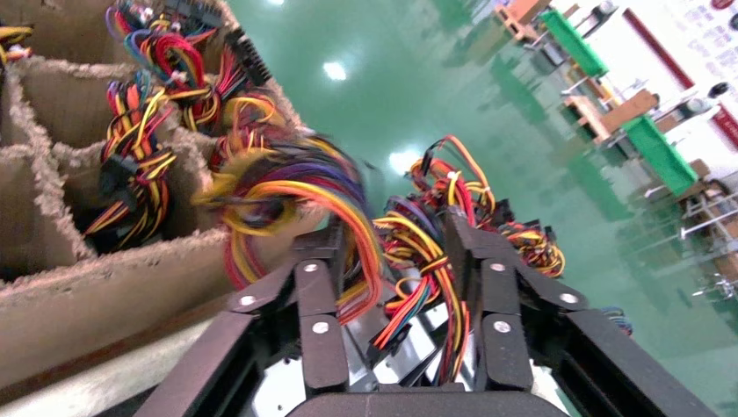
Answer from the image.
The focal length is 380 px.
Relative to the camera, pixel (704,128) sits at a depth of 193.1in.
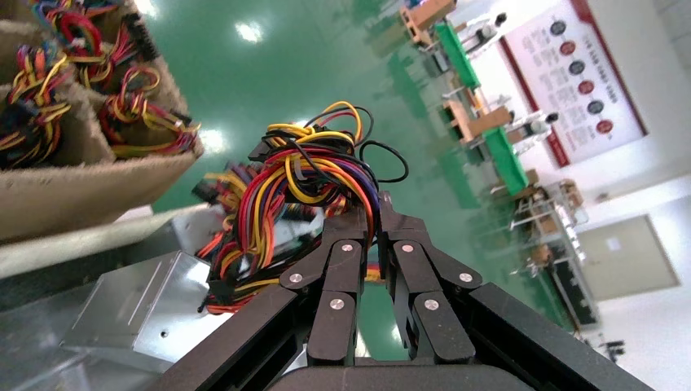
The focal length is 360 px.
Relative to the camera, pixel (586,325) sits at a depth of 211.2in.
